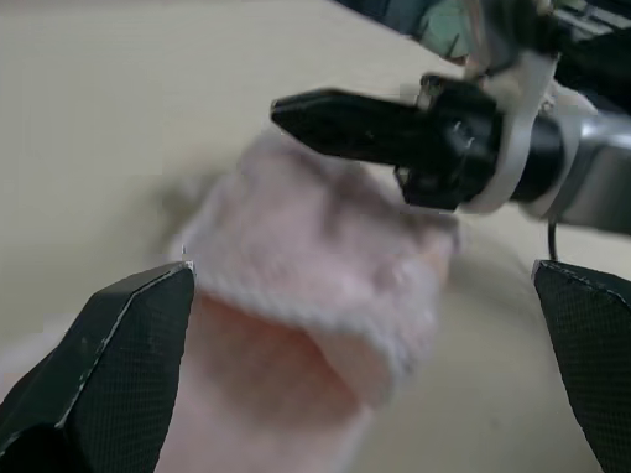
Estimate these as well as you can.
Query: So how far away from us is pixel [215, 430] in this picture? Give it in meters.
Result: It's 0.170 m away.
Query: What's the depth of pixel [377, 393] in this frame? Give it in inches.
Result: About 6.6 in from the camera.
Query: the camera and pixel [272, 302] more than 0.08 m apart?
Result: Yep.
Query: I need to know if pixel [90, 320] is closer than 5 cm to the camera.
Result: Nope.
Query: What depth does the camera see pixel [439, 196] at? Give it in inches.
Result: 9.4 in, roughly.
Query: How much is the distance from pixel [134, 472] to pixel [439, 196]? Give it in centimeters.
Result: Estimated: 19.6 cm.
